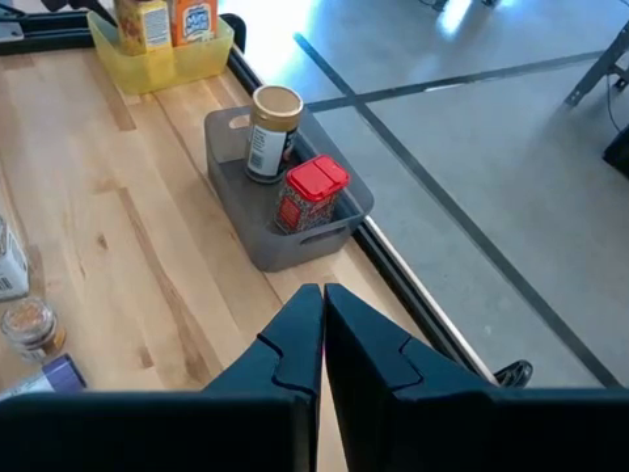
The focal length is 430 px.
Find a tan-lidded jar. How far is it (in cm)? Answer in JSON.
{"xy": [279, 104], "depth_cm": 48.4}
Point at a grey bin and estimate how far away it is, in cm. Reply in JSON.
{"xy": [279, 251], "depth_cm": 44.8}
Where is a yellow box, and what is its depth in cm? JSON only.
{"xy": [153, 71], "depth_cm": 61.0}
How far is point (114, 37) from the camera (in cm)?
63.1
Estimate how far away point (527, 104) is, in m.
2.569
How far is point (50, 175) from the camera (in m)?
0.504
